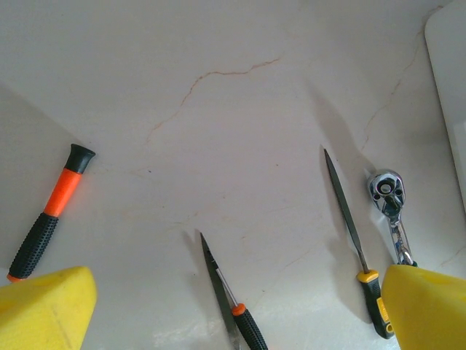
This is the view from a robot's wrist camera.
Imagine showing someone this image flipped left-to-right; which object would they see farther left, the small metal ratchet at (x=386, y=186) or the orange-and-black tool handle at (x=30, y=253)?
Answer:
The small metal ratchet.
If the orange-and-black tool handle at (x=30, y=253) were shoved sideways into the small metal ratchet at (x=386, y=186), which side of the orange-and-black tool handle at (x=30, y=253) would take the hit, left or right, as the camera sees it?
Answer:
Right.
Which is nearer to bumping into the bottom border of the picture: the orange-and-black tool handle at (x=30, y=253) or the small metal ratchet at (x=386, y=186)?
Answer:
The orange-and-black tool handle.
